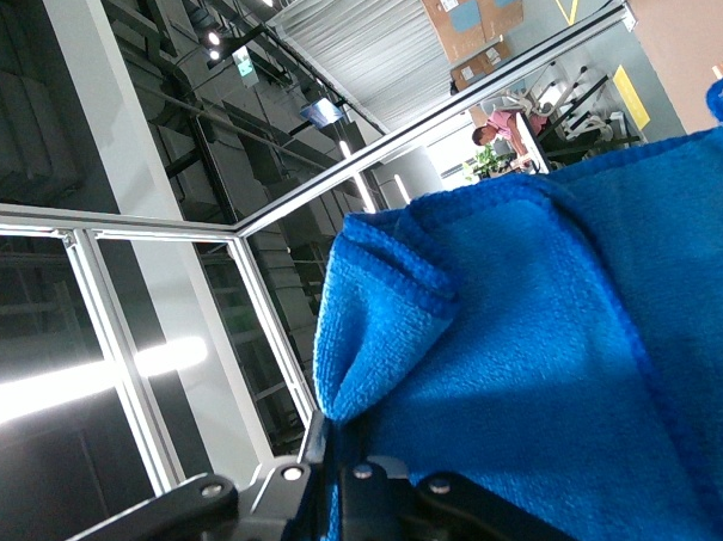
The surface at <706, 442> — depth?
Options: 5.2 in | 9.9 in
5.2 in
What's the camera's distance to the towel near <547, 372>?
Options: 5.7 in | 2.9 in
5.7 in
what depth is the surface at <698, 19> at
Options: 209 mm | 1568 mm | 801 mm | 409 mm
801 mm
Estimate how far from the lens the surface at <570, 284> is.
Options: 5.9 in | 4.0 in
5.9 in
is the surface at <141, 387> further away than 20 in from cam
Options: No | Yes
Yes
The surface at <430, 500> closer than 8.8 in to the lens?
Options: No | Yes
Yes
